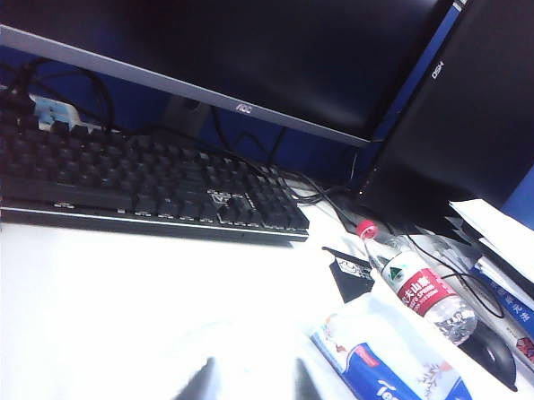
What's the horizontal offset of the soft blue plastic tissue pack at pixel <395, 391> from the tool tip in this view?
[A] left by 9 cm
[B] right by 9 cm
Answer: [B] right by 9 cm
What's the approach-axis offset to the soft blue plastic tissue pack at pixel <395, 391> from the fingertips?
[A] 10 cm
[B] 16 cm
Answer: [B] 16 cm
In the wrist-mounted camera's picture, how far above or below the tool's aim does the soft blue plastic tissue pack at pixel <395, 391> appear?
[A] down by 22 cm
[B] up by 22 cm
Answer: [A] down by 22 cm
